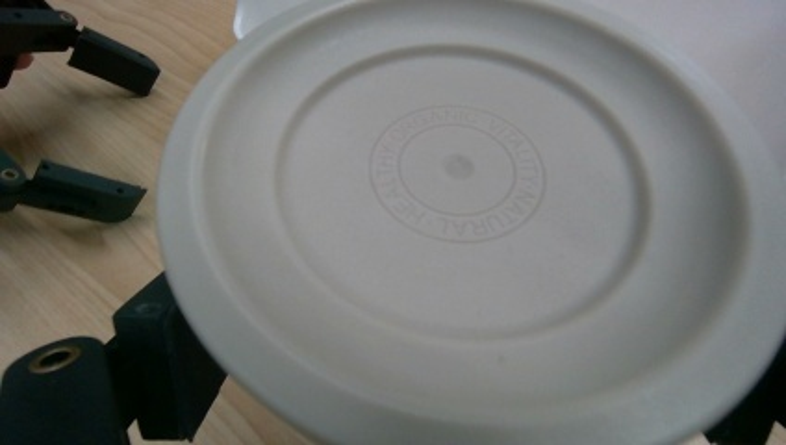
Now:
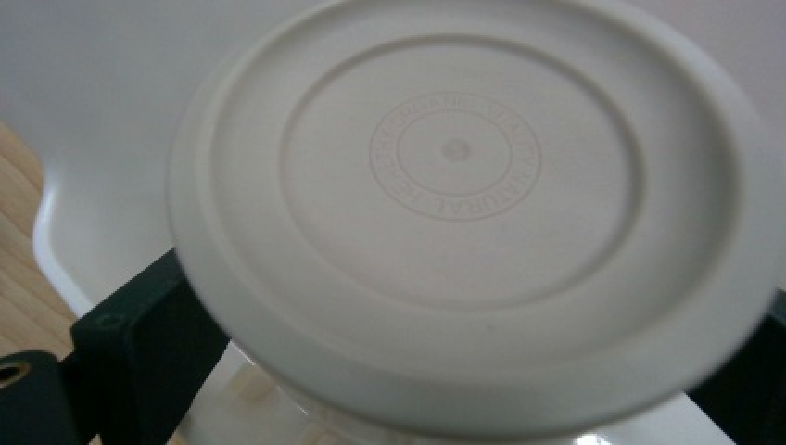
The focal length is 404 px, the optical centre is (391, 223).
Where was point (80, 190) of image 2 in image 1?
[249, 19]
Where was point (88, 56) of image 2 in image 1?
out of view
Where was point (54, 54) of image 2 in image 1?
out of view
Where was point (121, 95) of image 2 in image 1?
out of view
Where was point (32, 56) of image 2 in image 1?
out of view
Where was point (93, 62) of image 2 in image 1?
out of view
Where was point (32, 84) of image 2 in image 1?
out of view
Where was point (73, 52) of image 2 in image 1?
out of view
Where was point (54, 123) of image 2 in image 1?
out of view
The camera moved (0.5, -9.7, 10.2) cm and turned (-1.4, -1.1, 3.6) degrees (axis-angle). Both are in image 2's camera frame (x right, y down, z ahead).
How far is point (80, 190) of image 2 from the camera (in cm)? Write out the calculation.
Same point in image 1: (249, 19)
Lens distortion: small
With the camera's turn undone = (249, 19) rotated by (1.4, 1.1, -3.6) degrees = (243, 17)
Shift in y = 17 - 190 = -173 px
Pixels from centre = 17 - 223 = -206 px
Depth = (focal length * move down - pixels from centre * move ahead) / shift = (404 * (-9.7) - (-206) * 10.2) / (-173) = (-3918.8 - (-2101.2)) / (-173) = -1817.6 / (-173) = 10.5 cm
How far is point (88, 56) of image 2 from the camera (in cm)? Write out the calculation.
Same point in image 1: out of view, so can't triangulate
Depth by eye ~ 9.6 cm
